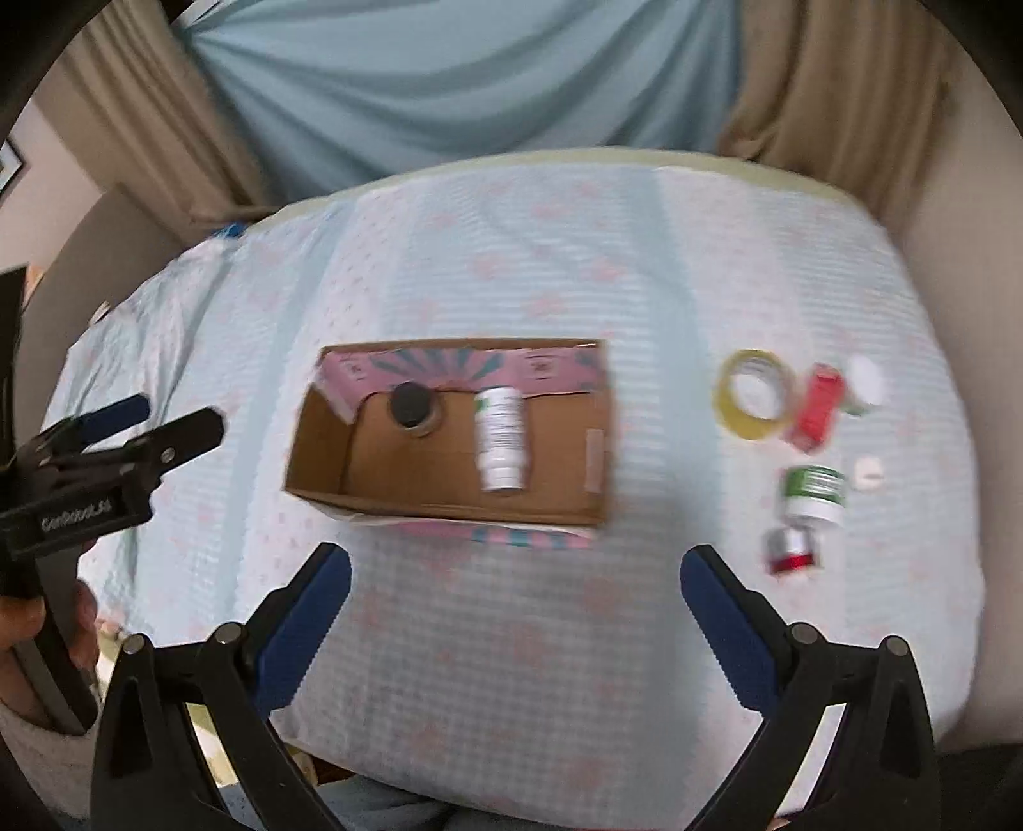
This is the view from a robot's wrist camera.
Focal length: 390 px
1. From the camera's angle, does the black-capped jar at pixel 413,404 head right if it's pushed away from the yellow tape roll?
no
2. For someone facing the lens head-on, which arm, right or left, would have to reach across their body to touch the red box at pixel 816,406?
right
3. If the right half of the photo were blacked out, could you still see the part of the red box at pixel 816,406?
no
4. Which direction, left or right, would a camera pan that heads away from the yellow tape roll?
left
